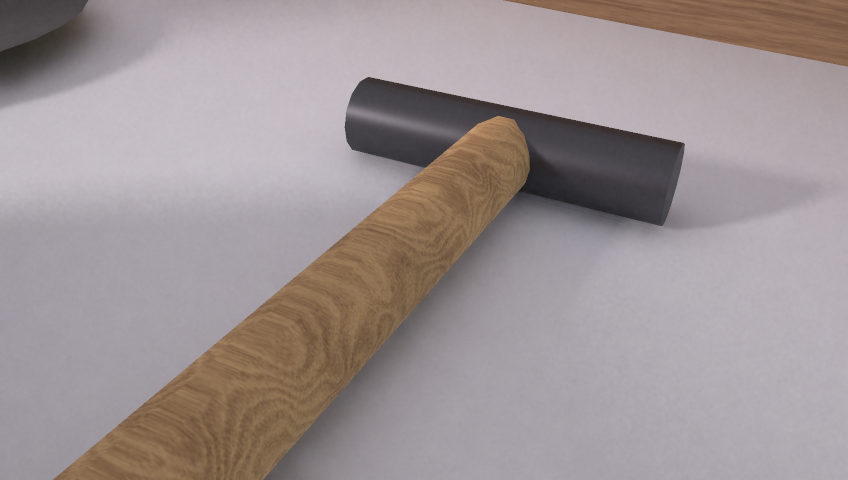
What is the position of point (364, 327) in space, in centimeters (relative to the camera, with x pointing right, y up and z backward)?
(-1.3, -1.8, -17.1)

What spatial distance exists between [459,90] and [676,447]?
22.1 centimetres

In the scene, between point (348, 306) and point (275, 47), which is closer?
point (348, 306)

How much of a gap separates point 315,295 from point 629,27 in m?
0.36

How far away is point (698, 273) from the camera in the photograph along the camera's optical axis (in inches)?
9.14

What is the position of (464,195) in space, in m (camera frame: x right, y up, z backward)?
(0.011, 0.012, -0.218)

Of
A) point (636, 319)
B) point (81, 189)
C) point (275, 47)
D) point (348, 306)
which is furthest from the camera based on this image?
point (275, 47)

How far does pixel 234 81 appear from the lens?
1.158 ft

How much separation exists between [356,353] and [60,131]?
0.19 m

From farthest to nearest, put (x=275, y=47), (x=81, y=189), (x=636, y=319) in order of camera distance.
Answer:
1. (x=275, y=47)
2. (x=81, y=189)
3. (x=636, y=319)

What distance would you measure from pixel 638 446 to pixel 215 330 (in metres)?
0.10

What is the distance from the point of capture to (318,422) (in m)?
0.17

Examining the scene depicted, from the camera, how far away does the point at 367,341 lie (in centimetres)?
17.2

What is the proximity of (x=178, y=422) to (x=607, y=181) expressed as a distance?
6.17 inches

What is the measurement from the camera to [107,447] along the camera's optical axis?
12.8cm

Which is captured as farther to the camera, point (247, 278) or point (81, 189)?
point (81, 189)

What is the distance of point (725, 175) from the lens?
0.29 metres

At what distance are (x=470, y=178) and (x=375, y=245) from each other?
49 mm

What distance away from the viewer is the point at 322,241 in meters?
0.24

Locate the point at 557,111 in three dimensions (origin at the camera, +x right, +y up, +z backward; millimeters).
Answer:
(56, 54, -341)

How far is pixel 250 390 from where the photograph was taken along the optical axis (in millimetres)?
143

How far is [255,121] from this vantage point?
314 millimetres
